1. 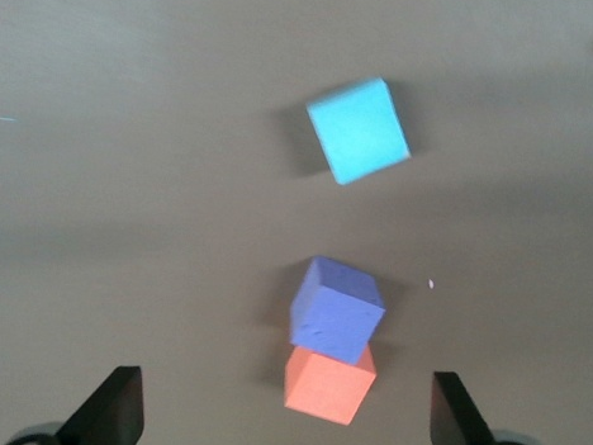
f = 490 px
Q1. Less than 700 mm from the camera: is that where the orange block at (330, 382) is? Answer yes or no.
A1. Yes.

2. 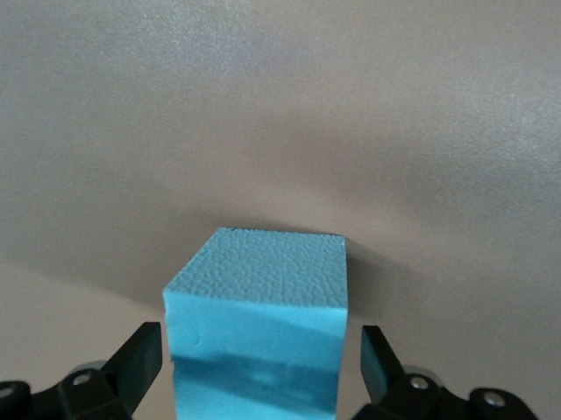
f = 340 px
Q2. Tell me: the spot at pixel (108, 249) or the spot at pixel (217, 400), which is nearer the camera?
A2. The spot at pixel (217, 400).

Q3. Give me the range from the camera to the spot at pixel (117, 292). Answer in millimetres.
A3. 184 mm.

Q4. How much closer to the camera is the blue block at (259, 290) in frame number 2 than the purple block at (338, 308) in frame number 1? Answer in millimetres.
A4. 296 mm.

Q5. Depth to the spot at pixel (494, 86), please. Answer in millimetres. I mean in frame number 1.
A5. 411 mm.

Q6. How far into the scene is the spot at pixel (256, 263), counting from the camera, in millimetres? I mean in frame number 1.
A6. 460 mm.

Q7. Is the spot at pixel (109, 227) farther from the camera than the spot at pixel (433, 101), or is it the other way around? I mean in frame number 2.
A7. The spot at pixel (109, 227).

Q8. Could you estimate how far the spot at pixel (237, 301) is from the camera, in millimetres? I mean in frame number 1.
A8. 473 mm.

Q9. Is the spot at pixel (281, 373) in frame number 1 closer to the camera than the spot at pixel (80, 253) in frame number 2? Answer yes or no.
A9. No.

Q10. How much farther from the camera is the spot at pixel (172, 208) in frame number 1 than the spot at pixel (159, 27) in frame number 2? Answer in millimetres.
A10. 306 mm.

